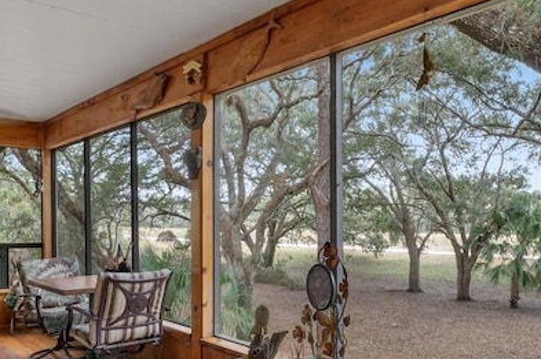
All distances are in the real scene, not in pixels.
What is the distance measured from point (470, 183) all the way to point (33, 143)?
557 cm

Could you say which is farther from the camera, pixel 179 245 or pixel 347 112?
pixel 179 245

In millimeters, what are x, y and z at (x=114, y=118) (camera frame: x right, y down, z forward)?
(-1478, -565, 4713)

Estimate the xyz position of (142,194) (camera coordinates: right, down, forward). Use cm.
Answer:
(-124, 16, 471)

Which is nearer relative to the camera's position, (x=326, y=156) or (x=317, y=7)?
(x=317, y=7)

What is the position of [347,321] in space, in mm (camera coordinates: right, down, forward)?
(365, 671, 2206)

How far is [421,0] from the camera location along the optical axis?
2.21m

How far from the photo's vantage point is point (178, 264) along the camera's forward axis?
4416 millimetres

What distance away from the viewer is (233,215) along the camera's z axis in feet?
14.0

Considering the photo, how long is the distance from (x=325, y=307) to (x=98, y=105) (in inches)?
146

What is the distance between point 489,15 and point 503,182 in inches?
34.2

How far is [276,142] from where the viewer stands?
4.24 m

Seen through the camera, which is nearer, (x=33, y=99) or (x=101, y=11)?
(x=101, y=11)

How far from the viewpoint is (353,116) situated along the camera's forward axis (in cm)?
327

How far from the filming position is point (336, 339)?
218cm

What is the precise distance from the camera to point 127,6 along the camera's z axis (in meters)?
2.91

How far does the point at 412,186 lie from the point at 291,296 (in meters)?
1.39

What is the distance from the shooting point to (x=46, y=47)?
360 centimetres

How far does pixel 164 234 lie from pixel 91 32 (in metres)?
1.96

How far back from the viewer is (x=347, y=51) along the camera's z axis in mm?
2647

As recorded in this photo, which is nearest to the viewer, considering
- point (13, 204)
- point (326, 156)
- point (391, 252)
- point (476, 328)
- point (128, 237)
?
point (476, 328)

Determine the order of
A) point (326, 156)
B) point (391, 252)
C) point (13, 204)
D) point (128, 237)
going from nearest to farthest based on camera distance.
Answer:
1. point (391, 252)
2. point (326, 156)
3. point (128, 237)
4. point (13, 204)

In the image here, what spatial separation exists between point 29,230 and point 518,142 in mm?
5901
